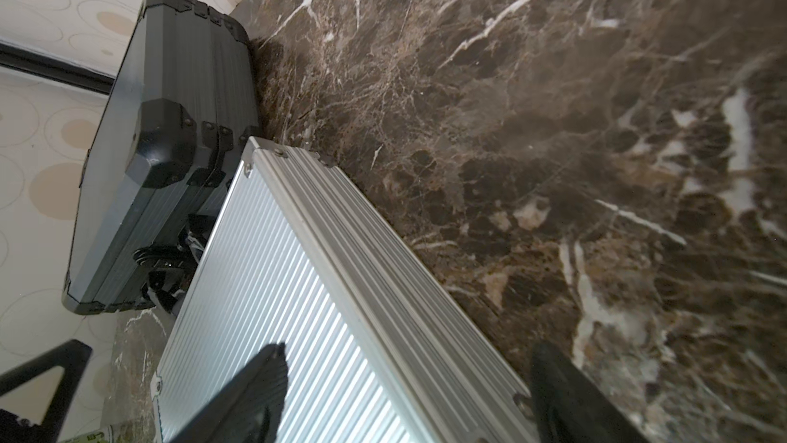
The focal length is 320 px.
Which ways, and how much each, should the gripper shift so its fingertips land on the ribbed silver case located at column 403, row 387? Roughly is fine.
Estimate: 1 mm to the left, 15 mm down and 2 mm forward.

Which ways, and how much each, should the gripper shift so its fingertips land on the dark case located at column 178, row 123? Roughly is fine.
Estimate: 182 mm to the left, 8 mm up and 182 mm forward.

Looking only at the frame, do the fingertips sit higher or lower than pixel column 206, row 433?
In the frame, the fingertips appear higher than pixel column 206, row 433.

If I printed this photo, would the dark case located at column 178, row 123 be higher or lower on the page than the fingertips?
In the photo, the dark case located at column 178, row 123 appears higher than the fingertips.

